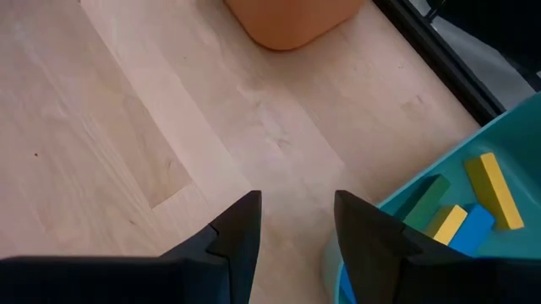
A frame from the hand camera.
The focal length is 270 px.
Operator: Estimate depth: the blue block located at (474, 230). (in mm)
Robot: That's 262 mm.
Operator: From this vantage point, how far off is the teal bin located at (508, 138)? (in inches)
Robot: It's roughly 10.9 in from the lens.
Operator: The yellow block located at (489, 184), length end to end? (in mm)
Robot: Probably 72 mm.
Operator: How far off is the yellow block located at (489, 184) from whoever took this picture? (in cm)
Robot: The camera is 27.0 cm from the yellow block located at (489, 184).
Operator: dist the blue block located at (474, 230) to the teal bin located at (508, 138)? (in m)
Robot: About 0.102 m apart.
